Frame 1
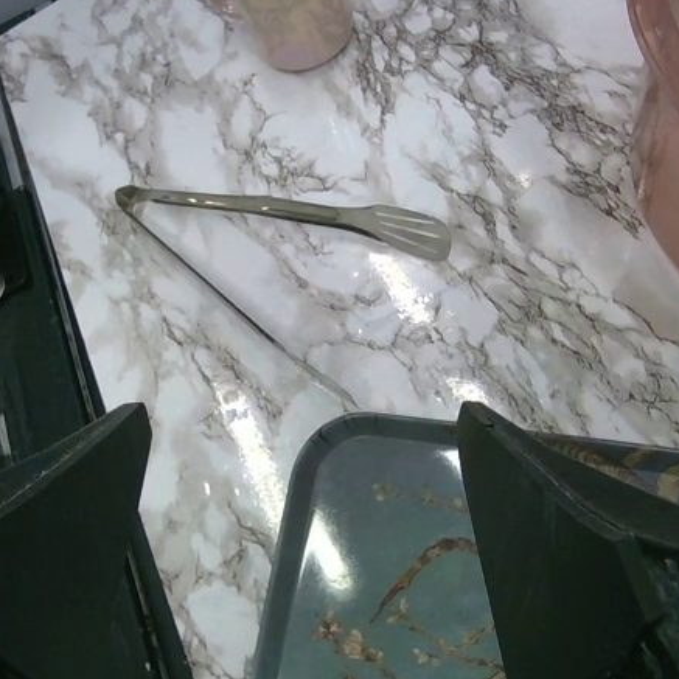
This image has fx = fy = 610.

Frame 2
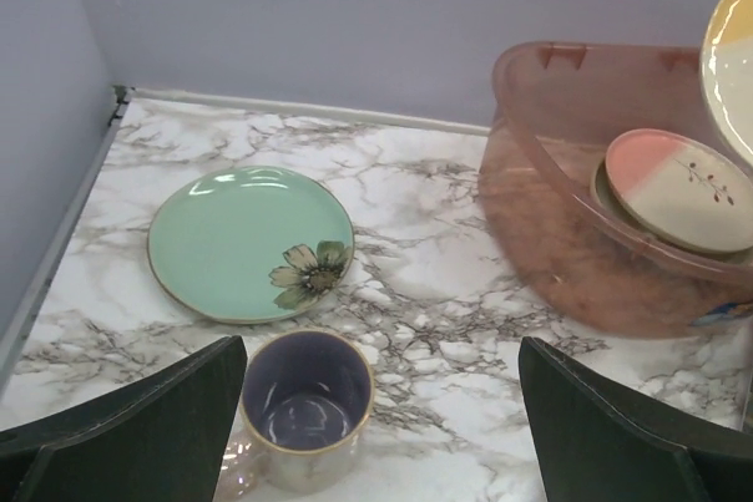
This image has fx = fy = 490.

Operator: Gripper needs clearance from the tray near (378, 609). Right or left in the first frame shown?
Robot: left
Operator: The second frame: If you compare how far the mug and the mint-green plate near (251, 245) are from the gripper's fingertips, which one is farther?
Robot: the mint-green plate
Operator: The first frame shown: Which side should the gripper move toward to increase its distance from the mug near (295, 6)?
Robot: right
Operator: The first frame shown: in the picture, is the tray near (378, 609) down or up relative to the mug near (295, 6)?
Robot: down
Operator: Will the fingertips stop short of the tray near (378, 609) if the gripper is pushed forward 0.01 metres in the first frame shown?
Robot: yep
